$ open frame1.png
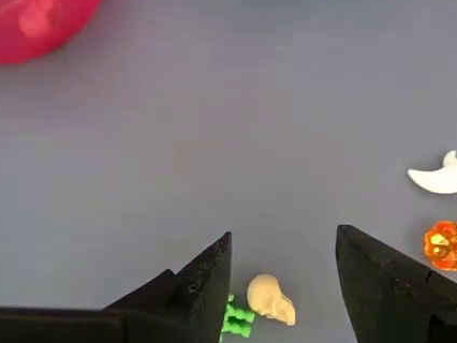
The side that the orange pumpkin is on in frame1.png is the right.
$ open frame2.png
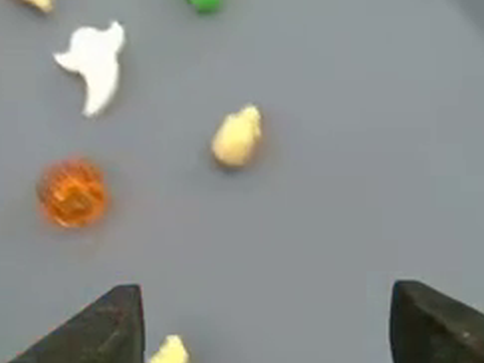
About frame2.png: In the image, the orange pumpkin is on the left.
